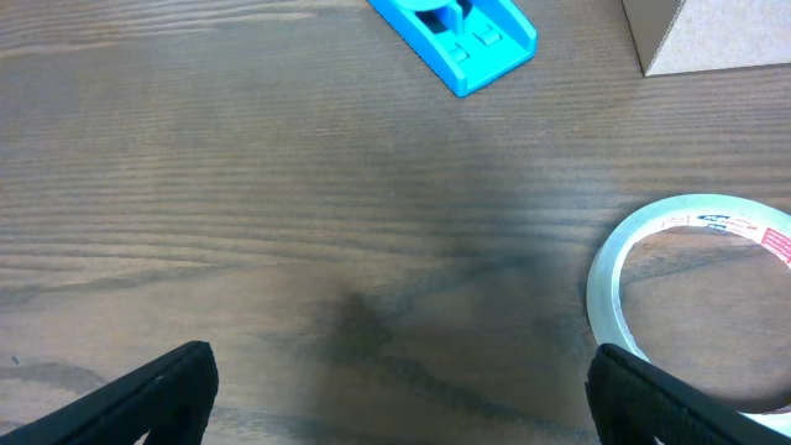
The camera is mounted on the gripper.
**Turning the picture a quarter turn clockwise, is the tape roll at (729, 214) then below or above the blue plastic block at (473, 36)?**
below

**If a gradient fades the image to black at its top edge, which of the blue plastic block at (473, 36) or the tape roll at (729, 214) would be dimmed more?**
the blue plastic block

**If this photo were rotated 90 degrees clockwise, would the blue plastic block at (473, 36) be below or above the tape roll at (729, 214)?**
above

